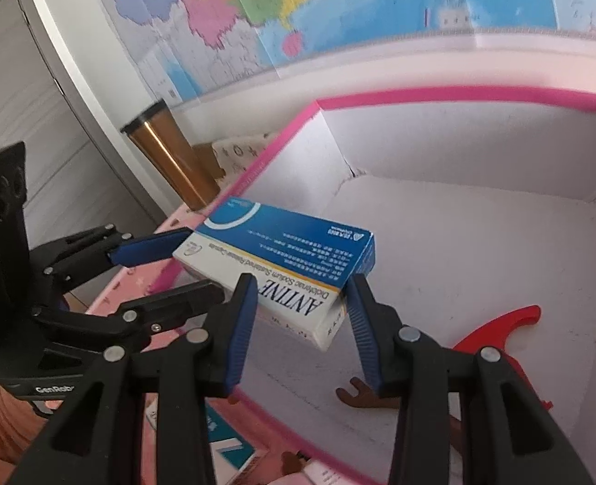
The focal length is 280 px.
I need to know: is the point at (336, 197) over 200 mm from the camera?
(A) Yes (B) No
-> (A)
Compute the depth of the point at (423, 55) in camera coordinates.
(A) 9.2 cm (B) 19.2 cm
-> (B)
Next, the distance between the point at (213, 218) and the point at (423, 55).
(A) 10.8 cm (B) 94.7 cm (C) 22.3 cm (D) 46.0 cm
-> (C)
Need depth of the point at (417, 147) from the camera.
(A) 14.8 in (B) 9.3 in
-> (B)
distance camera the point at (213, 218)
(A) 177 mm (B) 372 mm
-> (A)
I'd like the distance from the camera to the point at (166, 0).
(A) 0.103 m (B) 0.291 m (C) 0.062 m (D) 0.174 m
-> (B)
